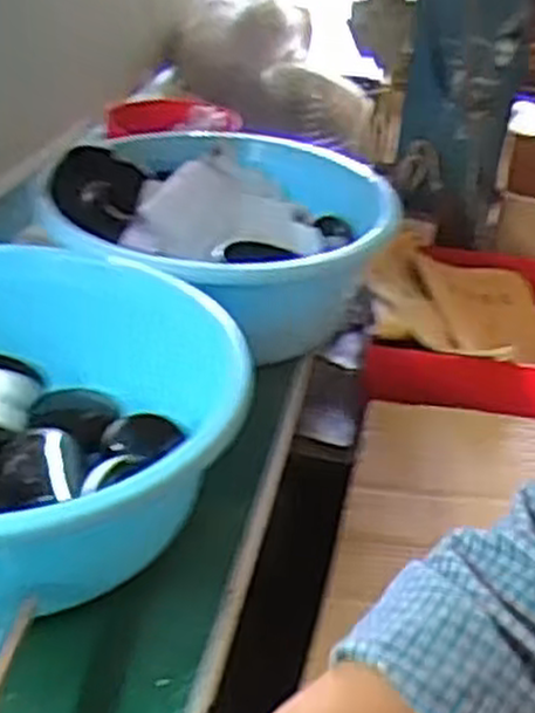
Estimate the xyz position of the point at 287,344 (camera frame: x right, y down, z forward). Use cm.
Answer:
(2.0, -1.0, 89.8)

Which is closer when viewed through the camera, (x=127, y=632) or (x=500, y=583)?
(x=500, y=583)

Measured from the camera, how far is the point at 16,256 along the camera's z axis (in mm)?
820

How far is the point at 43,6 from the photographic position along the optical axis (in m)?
1.460

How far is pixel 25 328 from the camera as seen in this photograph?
80.6cm

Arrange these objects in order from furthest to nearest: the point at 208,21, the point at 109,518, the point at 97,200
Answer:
1. the point at 208,21
2. the point at 97,200
3. the point at 109,518

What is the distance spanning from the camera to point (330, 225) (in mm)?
1056

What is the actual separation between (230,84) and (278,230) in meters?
0.657

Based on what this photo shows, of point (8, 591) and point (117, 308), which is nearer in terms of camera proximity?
point (8, 591)

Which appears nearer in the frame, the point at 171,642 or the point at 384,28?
the point at 171,642

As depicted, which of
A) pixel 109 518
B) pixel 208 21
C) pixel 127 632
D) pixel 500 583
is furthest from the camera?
pixel 208 21

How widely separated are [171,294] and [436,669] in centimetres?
51.5

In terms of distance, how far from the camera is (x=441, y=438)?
870mm

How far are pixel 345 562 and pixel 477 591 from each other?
40.5 centimetres

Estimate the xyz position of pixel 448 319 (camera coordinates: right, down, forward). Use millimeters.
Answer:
(219, -44, 1094)

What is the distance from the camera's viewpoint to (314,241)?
1.041 m

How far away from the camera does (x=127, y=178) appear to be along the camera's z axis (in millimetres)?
1037

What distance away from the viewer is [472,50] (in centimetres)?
106.5

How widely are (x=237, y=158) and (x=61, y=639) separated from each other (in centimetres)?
66.3

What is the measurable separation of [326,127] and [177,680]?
43.97 inches

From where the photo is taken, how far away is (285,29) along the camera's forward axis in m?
1.544

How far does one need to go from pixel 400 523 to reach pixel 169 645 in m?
0.240

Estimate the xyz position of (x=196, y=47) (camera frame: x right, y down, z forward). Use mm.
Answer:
(-115, -504, 1583)
